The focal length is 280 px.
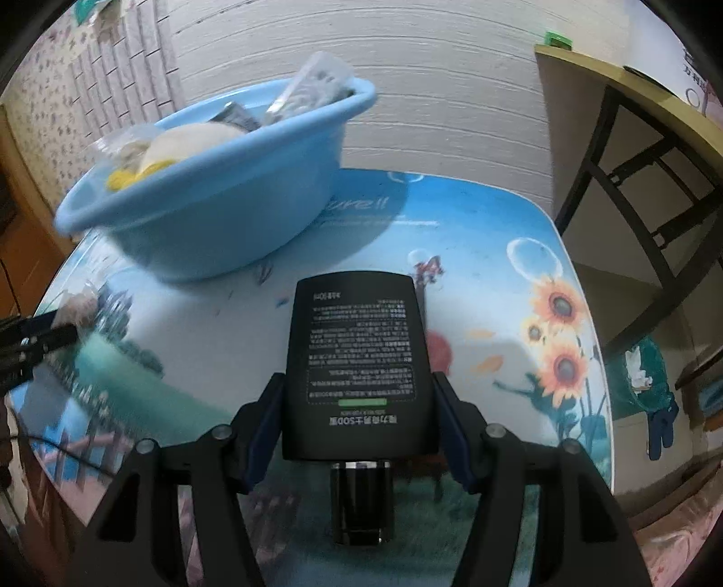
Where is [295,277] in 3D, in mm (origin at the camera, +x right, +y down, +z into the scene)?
(-38, -17, 166)

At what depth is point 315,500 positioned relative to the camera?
93 mm

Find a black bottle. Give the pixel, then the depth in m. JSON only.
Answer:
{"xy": [359, 361], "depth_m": 0.106}

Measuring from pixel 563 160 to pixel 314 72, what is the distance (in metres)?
0.745

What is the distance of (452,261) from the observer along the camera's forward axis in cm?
17.0

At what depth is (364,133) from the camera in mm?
598

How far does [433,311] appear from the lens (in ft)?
0.484

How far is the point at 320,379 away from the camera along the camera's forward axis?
0.103 meters

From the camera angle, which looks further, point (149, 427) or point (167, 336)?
point (167, 336)

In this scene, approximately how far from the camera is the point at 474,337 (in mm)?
137

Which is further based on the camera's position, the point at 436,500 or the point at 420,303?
the point at 420,303

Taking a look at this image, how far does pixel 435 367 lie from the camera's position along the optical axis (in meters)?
0.128

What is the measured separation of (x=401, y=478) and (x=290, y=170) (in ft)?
0.497

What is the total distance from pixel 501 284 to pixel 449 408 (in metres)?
0.102

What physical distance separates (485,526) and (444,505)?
0.059 m

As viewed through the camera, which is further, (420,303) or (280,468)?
(420,303)

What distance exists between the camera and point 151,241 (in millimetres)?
108

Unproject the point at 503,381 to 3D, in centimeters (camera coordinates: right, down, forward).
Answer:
(7.2, 3.8, 12.1)
